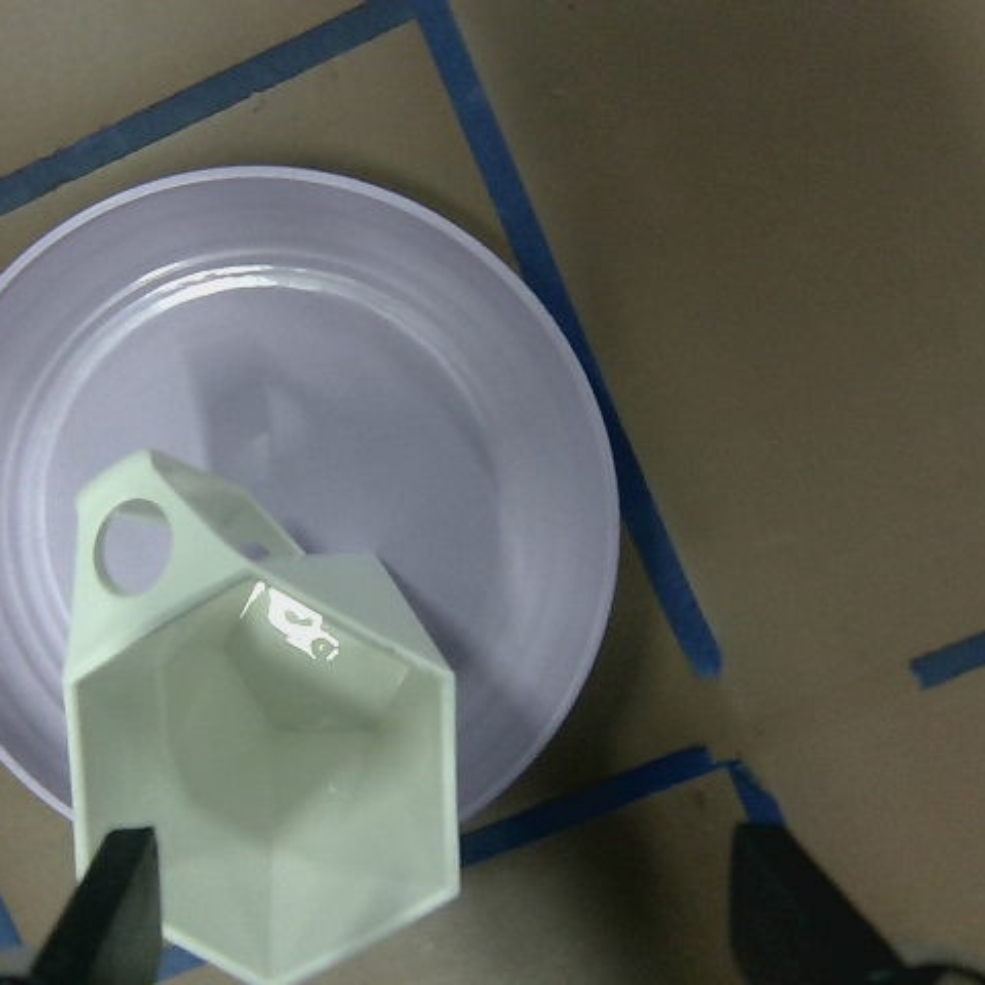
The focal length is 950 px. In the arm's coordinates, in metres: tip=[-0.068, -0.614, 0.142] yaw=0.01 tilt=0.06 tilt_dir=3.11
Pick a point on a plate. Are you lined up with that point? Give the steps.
Plate: at (292, 329)
Going straight down, the gripper lands at: (447, 734)
Offset right in the picture ≈ -0.046 m
Offset up in the picture ≈ 0.095 m
Picture right, in the arm's axes = (cos(yaw), sin(yaw)) = (cos(0.01), sin(0.01)) = (1.000, 0.010)
Picture up, in the arm's axes = (-sin(yaw), cos(yaw)) = (-0.010, 1.000)
Move = offset right · picture right + offset up · picture up = -0.046 · (1.000, 0.010) + 0.095 · (-0.010, 1.000) = (-0.047, 0.095) m
Goal = tip + move = (-0.068, -0.614) + (-0.047, 0.095) = (-0.115, -0.519) m
Length of the move = √((-0.047)² + 0.095²) = 0.106 m
Lined up (within 0.02 m)? 0.106 ≥ 0.02, so no
